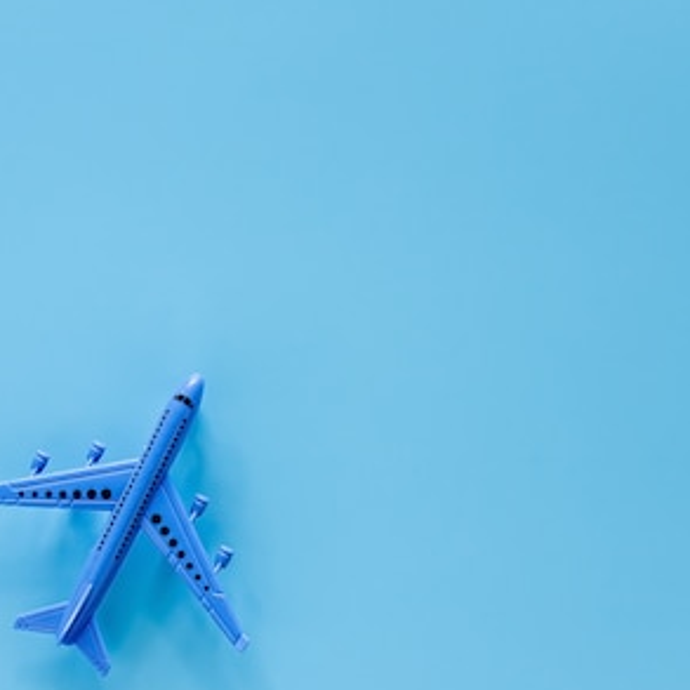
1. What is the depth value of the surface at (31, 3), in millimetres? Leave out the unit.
347
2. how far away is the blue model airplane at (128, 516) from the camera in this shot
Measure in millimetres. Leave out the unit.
322
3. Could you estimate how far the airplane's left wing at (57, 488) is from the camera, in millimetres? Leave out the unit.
323
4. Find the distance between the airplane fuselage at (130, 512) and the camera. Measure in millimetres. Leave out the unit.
322
